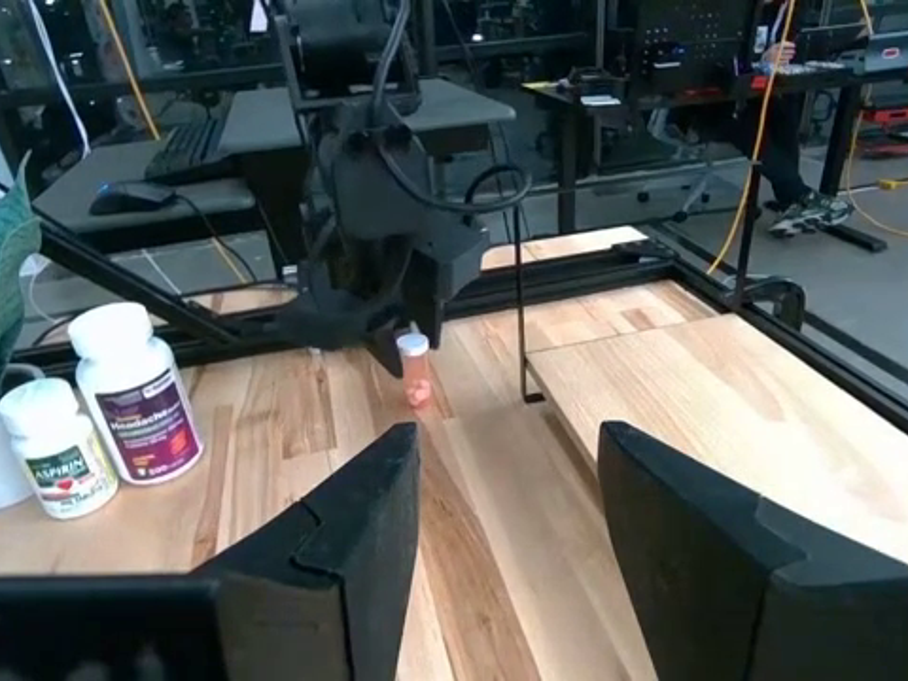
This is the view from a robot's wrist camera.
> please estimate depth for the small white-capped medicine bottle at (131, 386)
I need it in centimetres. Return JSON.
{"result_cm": 42}
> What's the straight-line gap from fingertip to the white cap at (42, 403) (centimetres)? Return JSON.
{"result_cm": 42}
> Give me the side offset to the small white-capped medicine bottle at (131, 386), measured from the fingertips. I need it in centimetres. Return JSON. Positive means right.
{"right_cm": -24}
